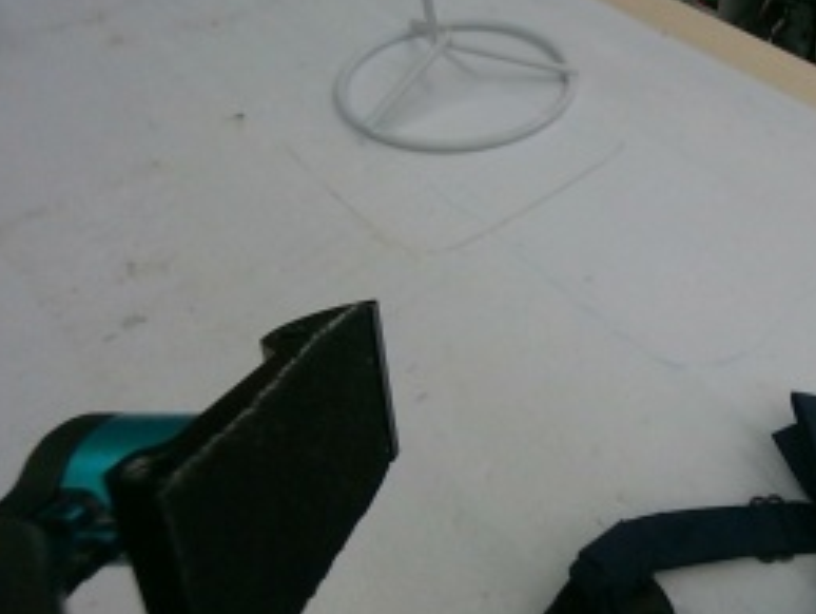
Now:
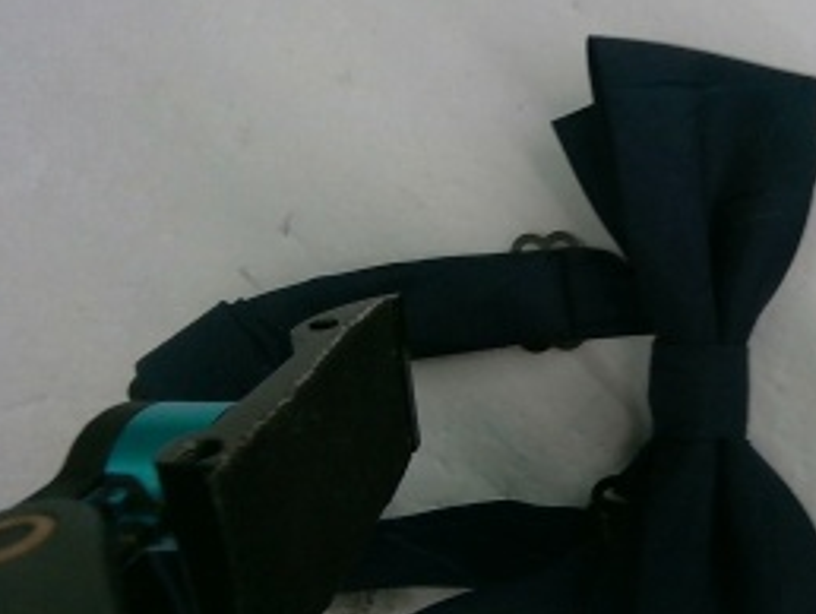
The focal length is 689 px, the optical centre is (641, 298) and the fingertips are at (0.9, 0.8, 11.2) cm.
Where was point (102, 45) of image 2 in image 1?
[521, 408]
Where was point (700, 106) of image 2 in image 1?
out of view
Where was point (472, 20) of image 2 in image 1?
[708, 394]
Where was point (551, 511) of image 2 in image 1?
out of view
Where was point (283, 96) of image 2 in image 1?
[613, 431]
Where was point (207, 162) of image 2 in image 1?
[574, 464]
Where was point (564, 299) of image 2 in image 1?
[781, 527]
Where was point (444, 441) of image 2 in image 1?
out of view
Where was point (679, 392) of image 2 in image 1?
out of view
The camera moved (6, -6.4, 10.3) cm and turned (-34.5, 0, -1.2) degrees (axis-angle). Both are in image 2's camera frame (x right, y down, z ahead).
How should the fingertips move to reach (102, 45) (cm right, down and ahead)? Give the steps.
Match in image 1: (521, 408)
Lens distortion: small
Corrected for the turn = (521, 408) rotated by (34.5, 0, 1.2) degrees = (512, -33)
Shift in x = 512 - 102 = 410 px
Pixels from centre = 512 - 641 = -129 px
Depth = (focal length × move right - pixels from centre × move ahead) / shift = (689 × 6 - (-129) × 10.3) / 410 = (4134 - (-1328.7)) / 410 = 5462.7 / 410 = 13.3 cm
Right of the camera = (x - centre x) × depth / focal length = (102 - 641) × 13.3 / 689 = -10.4 cm
Down from the camera = (y - centre y) × depth / focal length = (45 - 298) × 13.3 / 689 = -4.9 cm
From the fingertips = (right, down, depth) - fingertips = (-10.4, -4.9, 13.3) - (0.9, 0.8, 11.2) = (-11.3, -5.7, 2.1) cm
Between the fingers? no
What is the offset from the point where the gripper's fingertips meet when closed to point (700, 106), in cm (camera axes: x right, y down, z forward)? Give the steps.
Match in image 1: out of view, so can't triangulate
Estimated depth ≈ 10.5 cm
Right of the camera = (x - centre x) × depth / focal length = (700 - 641) × 10.5 / 689 = 0.9 cm
Down from the camera = (y - centre y) × depth / focal length = (106 - 298) × 10.5 / 689 = -2.9 cm
From the fingertips = (right, down, depth) - fingertips = (0.9, -2.9, 10.5) - (0.9, 0.8, 11.2) = (0.0, -3.7, -0.7) cm
Between the fingers? no
